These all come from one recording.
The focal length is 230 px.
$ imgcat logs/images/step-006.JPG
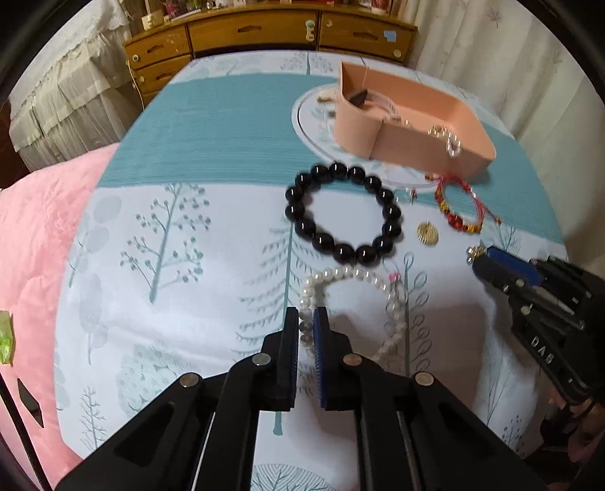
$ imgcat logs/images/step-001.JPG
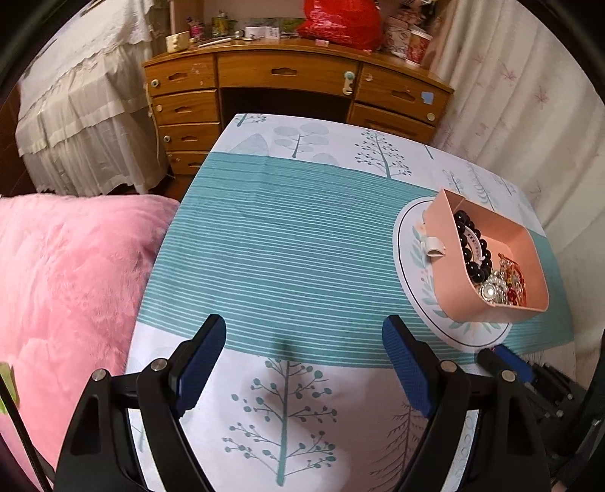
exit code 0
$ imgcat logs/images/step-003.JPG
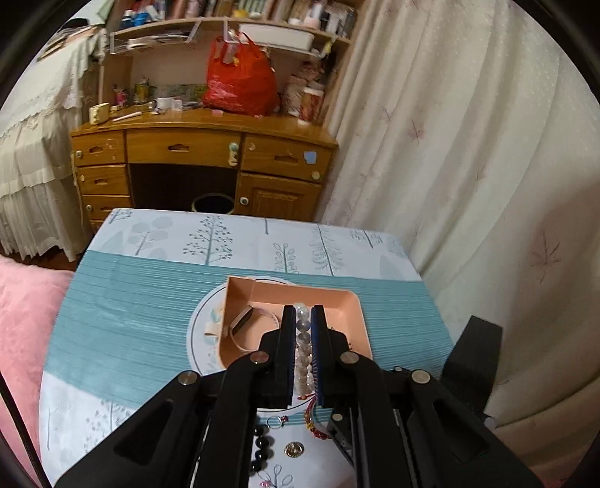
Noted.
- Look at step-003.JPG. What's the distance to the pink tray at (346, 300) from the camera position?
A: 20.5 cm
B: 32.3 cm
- B
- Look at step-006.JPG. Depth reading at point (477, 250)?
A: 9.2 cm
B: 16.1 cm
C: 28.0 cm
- B
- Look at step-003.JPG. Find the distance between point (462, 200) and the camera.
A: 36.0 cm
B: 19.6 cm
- A
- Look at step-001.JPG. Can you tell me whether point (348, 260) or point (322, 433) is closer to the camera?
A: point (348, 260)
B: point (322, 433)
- B
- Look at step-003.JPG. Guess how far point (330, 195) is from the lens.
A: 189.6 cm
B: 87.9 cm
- B
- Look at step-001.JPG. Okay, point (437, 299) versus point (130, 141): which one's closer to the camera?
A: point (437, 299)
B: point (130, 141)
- A
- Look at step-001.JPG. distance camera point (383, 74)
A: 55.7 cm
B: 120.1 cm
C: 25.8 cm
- A
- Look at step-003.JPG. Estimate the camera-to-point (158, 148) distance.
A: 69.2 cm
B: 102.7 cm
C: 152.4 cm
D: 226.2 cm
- A
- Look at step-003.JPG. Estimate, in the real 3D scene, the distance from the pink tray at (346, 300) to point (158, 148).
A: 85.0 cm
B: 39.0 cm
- A
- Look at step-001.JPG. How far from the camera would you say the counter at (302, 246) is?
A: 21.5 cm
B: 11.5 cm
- A
